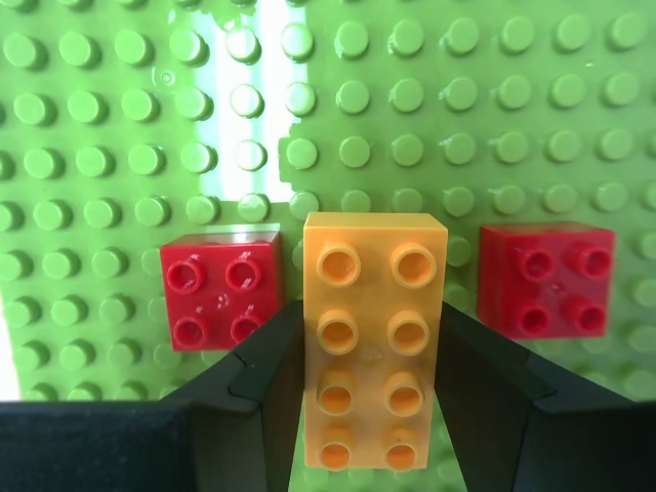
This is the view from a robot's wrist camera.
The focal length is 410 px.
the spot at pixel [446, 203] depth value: 0.13m
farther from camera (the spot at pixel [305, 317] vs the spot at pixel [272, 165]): the spot at pixel [272, 165]
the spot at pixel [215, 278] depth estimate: 0.12m
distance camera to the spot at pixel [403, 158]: 0.12m
